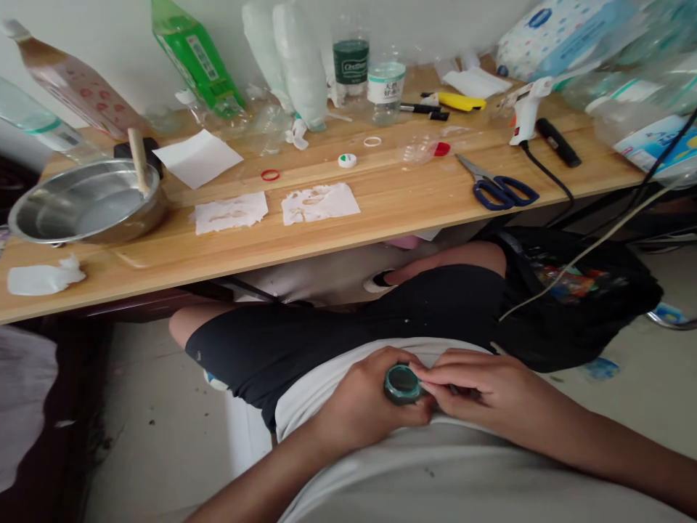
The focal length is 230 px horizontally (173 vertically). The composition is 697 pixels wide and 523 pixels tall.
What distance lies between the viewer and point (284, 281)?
104.8cm

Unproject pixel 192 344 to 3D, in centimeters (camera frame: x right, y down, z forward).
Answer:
(-31.3, 22.0, 45.5)

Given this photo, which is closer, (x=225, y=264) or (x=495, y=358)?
(x=495, y=358)

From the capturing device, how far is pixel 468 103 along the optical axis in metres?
0.437

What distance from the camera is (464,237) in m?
1.047

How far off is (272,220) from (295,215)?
3.6 cm

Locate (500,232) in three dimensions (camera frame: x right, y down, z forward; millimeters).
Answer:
(489, -124, 757)

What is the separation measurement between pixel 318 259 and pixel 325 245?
774 mm

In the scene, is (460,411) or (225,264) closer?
(460,411)

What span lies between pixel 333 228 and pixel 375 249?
0.753 m

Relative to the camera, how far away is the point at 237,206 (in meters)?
0.363

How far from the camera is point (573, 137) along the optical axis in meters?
0.412

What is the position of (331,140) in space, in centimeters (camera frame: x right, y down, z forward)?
(-3.2, -30.9, 44.0)

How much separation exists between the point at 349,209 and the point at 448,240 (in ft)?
2.696

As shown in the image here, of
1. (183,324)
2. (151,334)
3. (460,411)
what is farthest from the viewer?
(151,334)

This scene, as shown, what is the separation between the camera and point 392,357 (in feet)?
0.818

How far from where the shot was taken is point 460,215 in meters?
0.337

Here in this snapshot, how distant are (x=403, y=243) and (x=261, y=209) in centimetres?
71.5

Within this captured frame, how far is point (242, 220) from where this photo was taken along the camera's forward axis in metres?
0.348

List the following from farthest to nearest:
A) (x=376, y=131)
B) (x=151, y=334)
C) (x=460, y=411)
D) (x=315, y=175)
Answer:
(x=151, y=334) → (x=376, y=131) → (x=315, y=175) → (x=460, y=411)

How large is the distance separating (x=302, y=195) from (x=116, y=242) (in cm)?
27.6

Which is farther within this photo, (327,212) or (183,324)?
(183,324)

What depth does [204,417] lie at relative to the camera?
827mm
